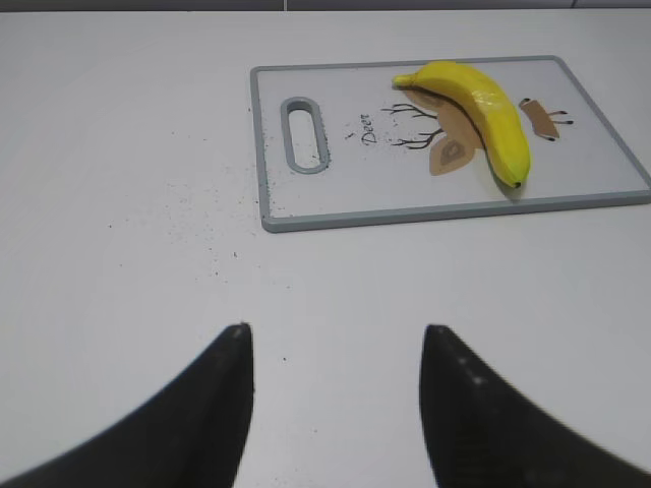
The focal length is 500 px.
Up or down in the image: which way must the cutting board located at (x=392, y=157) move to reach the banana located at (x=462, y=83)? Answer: up
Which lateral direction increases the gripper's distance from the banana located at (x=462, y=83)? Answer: left
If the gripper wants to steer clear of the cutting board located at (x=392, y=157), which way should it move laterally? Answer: left
